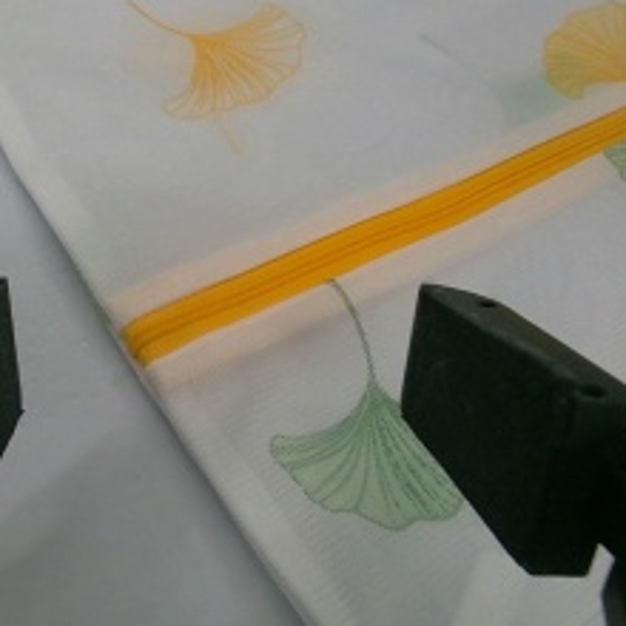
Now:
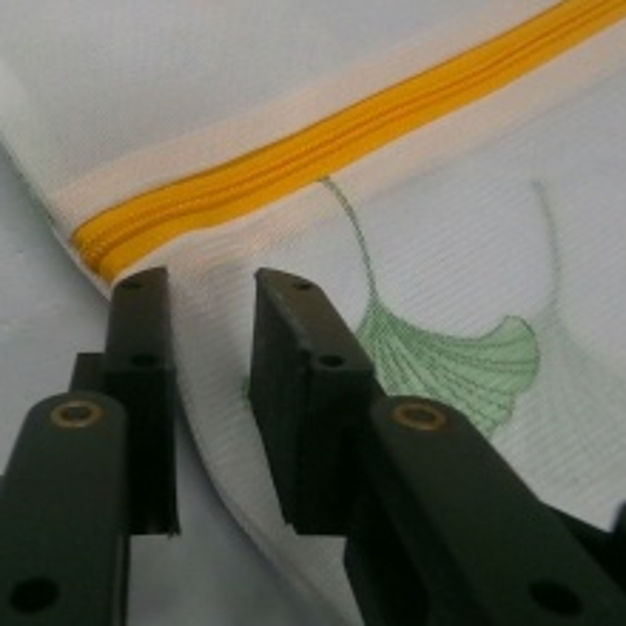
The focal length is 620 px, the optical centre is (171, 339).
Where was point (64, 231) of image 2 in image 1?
[116, 329]
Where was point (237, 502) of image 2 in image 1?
[261, 547]
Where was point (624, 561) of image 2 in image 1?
on the gripper
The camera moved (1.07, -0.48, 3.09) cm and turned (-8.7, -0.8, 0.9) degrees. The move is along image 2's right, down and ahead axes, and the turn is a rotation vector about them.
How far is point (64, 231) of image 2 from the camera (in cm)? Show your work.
Match in image 1: (116, 329)
Lens distortion: small
Corrected for the turn = (116, 329) rotated by (8.7, 0.8, -0.9) degrees = (123, 235)
Shift in x = 123 - 64 = 59 px
Pixels from centre = 123 - 171 = -48 px
Depth = (focal length * move right - pixels from centre * move ahead) / shift = (620 * 1.07 - (-48) * 3.09) / 59 = (663.4 - (-148.32)) / 59 = 811.72 / 59 = 13.8 cm
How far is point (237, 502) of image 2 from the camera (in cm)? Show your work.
Match in image 1: (261, 547)
Lens distortion: small
Corrected for the turn = (261, 547) rotated by (8.7, 0.8, -0.9) degrees = (269, 445)
Shift in y = 445 - 502 = -57 px
Pixels from centre = 445 - 339 = 106 px
Depth = (focal length * move down - pixels from centre * move ahead) / shift = (620 * (-0.48) - 106 * 3.09) / (-57) = (-297.6 - 327.54) / (-57) = -625.14 / (-57) = 11.0 cm
